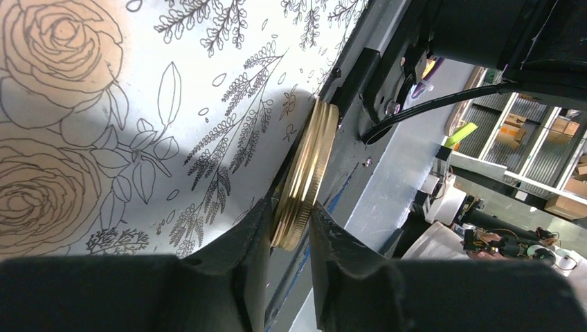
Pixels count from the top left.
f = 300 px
Query: Please tell me how long the gold lid is.
Result: 8 cm
